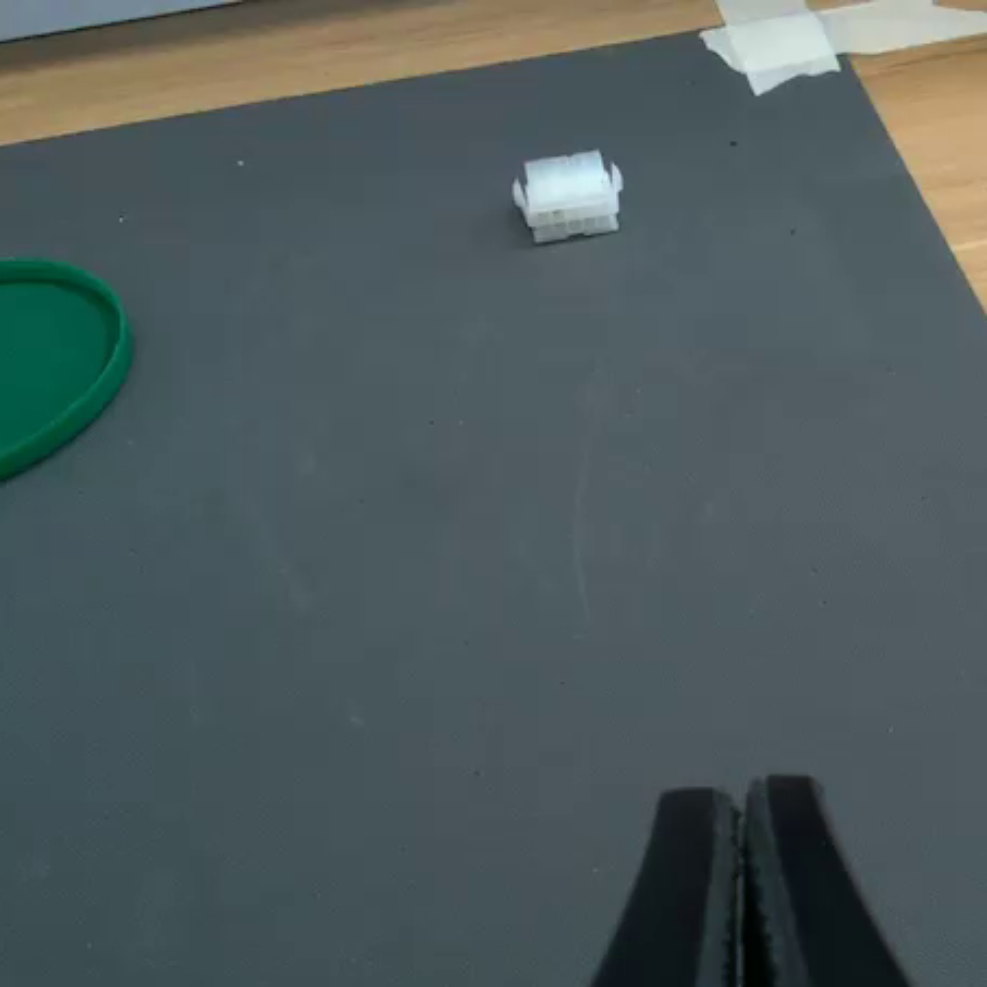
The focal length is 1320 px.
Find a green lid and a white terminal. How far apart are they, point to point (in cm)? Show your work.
Green lid: pixel (55, 332), depth ≈ 36.5 cm
White terminal: pixel (569, 195), depth ≈ 37.6 cm
Gap across the image ≈ 14.5 cm
Depth gap = 37.6 − 36.5 = 1.1 cm
Straight-line distance = √(gap across the image² + depth gap²) = √(14.5² + 1.1²) = 14.5 cm
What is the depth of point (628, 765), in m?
0.27
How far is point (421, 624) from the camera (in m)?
0.29
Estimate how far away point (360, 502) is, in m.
0.32
